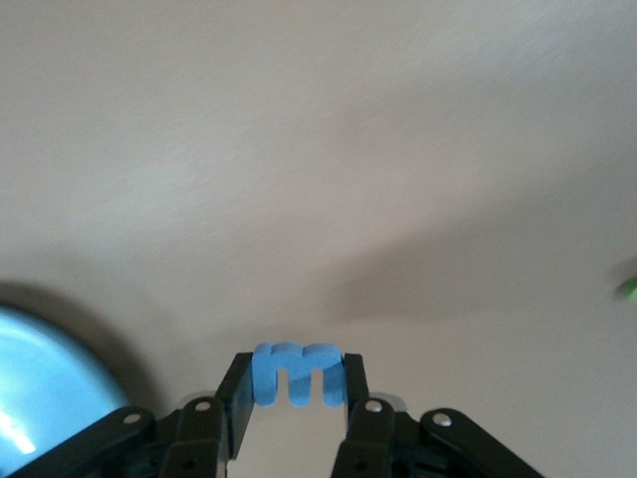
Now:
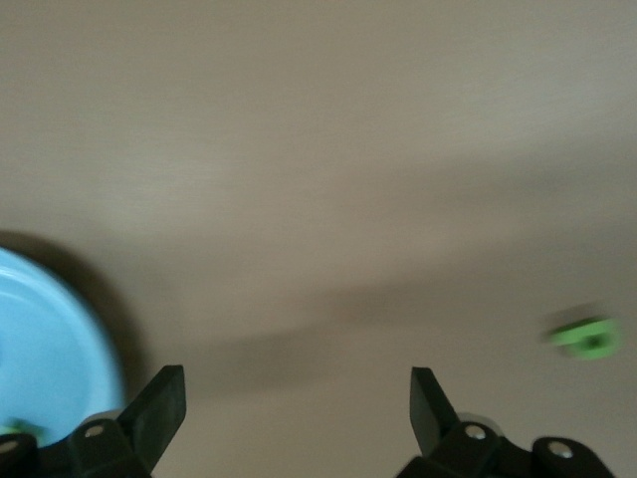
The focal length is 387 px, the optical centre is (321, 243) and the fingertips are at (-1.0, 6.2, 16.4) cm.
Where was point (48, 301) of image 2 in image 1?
[41, 347]
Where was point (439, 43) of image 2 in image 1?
out of view
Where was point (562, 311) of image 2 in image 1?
[626, 260]
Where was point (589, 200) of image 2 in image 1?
out of view
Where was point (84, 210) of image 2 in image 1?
[55, 245]
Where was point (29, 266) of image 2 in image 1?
[14, 316]
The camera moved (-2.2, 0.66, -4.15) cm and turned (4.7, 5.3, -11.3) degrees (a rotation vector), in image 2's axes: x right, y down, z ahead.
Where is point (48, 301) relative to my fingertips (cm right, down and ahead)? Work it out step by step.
Same point in image 1: (41, 347)
Lens distortion: small
Without the rotation = (41, 347) rotated by (-4.7, -5.3, 11.3) degrees = (-45, 324)
Parallax in x = -45 − 48 = -93 px
Pixels from centre = -45 − 321 = -366 px
Depth = (focal length × move right − pixels from centre × move ahead) / parallax = (387 × (-2.2) − (-366) × (-4.15)) / (-93) = (-851.4 − 1518.9) / (-93) = -2370.3 / (-93) = 25.5 cm
Right of the camera ≈ -18.2 cm
Down from the camera ≈ 3.9 cm
From the fingertips = (right, down, depth) − fingertips = (-18.2, 3.9, 25.5) − (-1.0, 6.2, 16.4) = (-17.2, -2.3, 9.1) cm
Is that point where the fingertips would close? no
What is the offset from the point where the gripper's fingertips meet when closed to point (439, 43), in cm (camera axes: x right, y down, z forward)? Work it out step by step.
Same point in image 1: out of view, so can't triangulate
Depth ≈ 22.1 cm
Right of the camera = (x − centre x) × depth / focal length = (439 − 321) × 22.1 / 387 = 6.7 cm
Down from the camera = (y − centre y) × depth / focal length = (43 − 243) × 22.1 / 387 = -11.4 cm
From the fingertips = (right, down, depth) − fingertips = (6.7, -11.4, 22.1) − (-1.0, 6.2, 16.4) = (7.7, -17.6, 5.7) cm
Is that point where the fingertips would close? no
